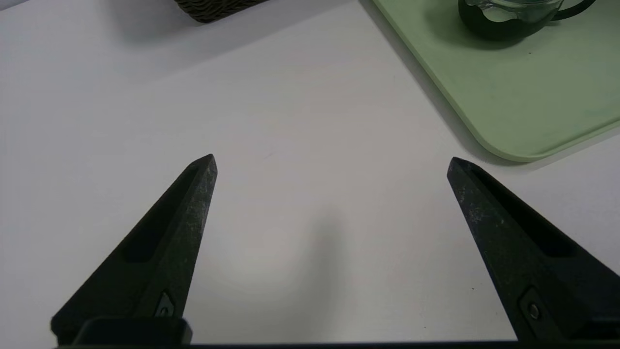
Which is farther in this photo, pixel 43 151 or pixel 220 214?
pixel 43 151

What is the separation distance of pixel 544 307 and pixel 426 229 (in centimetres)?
14.2

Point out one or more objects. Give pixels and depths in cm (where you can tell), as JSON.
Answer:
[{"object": "clear glass cup", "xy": [509, 20]}, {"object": "green tray", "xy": [533, 97], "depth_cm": 23.9}]

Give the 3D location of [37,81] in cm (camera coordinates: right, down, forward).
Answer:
(-28.9, -10.1, 32.8)

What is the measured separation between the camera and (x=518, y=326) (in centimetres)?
8.3

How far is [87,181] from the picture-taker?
0.268 meters

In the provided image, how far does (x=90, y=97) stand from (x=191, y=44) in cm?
11.2

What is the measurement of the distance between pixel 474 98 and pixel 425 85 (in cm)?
4.0

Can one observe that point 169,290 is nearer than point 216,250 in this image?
Yes

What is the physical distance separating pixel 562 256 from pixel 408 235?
138 mm

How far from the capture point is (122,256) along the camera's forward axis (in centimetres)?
7.5

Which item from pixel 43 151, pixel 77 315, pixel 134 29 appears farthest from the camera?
pixel 134 29

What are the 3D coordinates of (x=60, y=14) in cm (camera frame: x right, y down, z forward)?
(-29.8, -19.4, 37.1)

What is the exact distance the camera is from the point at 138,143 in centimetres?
27.6

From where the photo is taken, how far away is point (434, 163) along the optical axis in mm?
231

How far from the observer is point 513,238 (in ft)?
0.275

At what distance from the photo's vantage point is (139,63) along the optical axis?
31.8 cm

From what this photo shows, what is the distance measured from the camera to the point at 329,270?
0.211 meters
